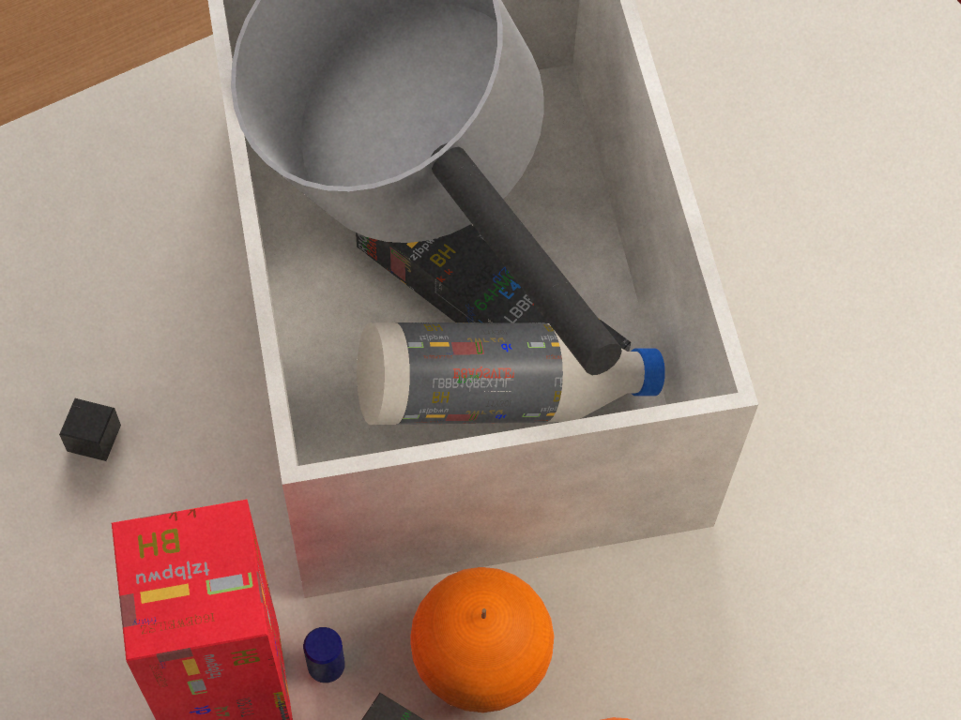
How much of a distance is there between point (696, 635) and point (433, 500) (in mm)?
202

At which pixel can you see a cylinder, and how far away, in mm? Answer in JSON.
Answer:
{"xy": [324, 654], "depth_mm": 984}

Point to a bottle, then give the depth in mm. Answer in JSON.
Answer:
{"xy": [488, 374], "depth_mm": 992}

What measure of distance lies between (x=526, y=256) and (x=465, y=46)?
0.744 feet

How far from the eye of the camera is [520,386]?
3.282 ft

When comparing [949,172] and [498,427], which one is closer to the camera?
[498,427]

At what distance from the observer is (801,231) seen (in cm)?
117.6

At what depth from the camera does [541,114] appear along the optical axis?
104.4cm

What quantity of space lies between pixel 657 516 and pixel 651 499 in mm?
29

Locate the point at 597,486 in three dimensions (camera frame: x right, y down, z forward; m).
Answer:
(0.067, 0.073, 0.975)

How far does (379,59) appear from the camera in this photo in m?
1.090

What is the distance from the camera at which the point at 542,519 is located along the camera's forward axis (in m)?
1.004

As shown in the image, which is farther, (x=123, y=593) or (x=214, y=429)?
(x=214, y=429)

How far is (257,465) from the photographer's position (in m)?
1.082

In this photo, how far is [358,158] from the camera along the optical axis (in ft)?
3.527

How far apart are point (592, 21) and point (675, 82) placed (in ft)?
0.384

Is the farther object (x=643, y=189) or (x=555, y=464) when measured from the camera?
(x=643, y=189)

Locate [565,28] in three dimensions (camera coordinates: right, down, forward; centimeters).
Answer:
(6.0, -23.5, 119.9)

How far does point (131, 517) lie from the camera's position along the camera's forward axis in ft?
3.488
